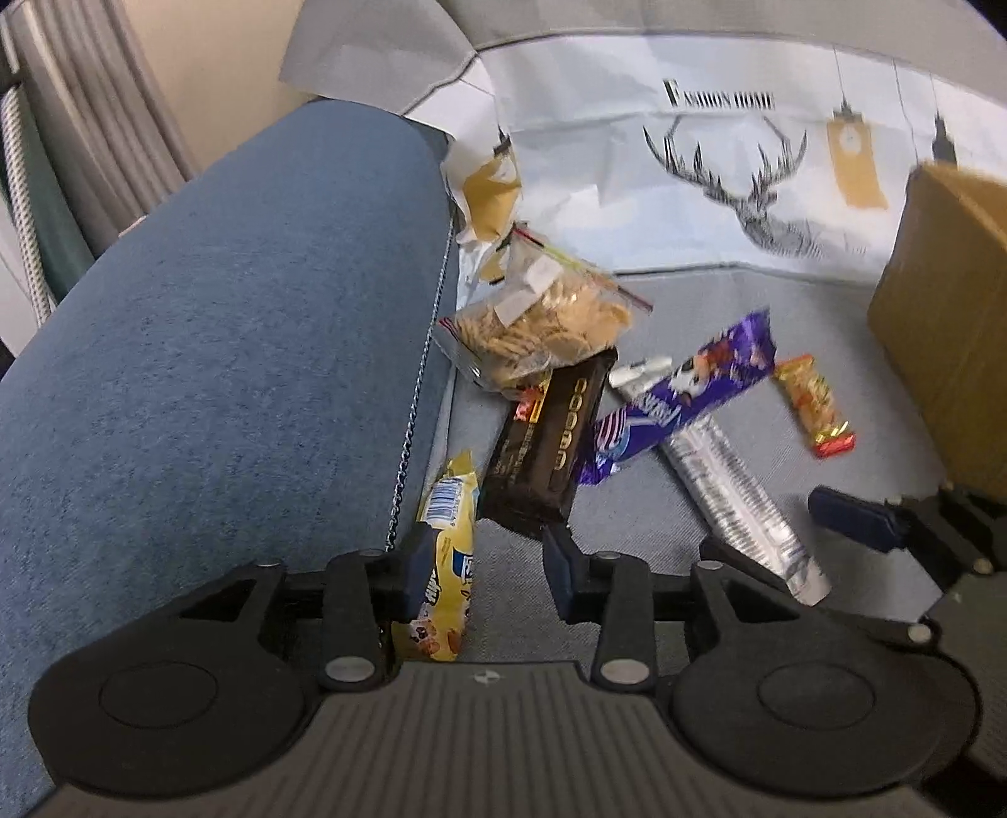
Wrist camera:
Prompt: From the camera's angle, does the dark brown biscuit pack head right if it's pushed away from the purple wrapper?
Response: no

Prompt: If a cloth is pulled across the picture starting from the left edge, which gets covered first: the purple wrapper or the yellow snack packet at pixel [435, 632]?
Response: the yellow snack packet

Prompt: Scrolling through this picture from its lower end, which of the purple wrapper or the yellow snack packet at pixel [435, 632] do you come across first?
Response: the yellow snack packet

